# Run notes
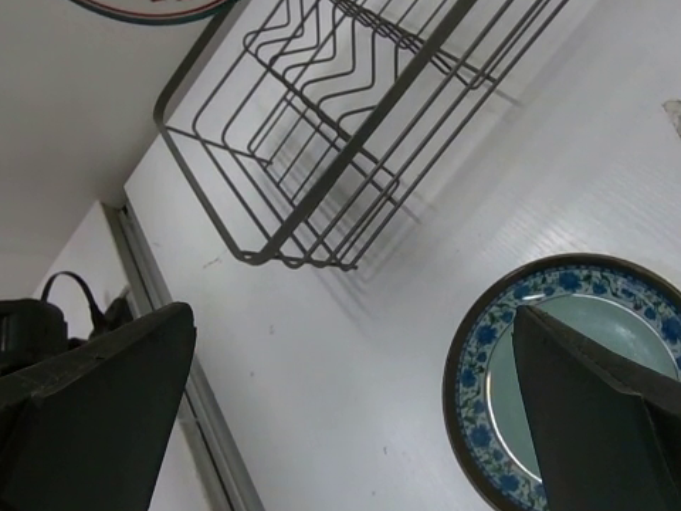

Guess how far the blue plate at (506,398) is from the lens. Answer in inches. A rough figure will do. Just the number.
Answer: 13
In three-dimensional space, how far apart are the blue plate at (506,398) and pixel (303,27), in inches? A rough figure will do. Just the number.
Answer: 17
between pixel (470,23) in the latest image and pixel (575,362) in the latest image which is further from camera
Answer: pixel (470,23) in the latest image
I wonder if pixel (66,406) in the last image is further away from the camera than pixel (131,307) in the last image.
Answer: No.
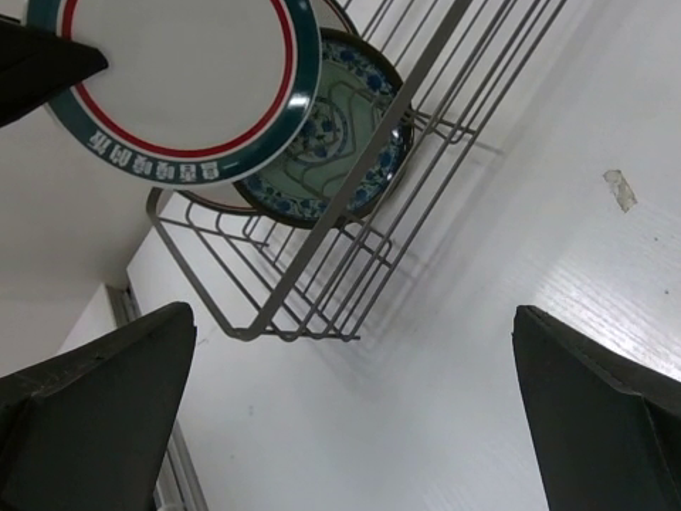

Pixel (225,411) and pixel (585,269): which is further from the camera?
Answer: pixel (225,411)
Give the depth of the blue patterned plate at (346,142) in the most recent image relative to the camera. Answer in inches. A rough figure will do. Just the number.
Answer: 17
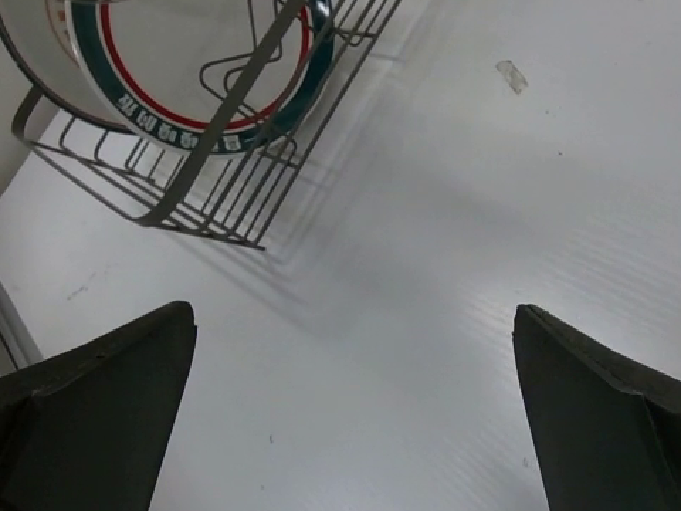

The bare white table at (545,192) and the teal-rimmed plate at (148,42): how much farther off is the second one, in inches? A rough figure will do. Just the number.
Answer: 3
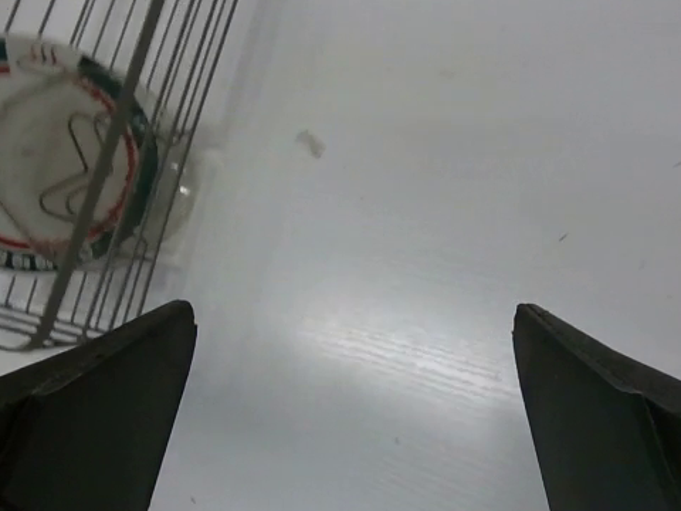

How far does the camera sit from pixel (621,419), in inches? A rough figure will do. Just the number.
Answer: 3
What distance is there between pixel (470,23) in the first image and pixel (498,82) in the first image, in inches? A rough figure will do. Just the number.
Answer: 3
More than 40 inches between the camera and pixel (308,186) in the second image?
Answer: No.
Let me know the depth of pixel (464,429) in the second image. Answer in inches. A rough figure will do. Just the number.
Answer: 13
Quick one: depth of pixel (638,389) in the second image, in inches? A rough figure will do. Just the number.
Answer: 3
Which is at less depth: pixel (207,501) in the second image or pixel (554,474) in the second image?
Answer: pixel (554,474) in the second image
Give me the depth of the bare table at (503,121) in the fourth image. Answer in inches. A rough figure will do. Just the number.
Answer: 14
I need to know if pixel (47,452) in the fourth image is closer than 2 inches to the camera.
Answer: No.
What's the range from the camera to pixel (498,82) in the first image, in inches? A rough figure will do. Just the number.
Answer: 16
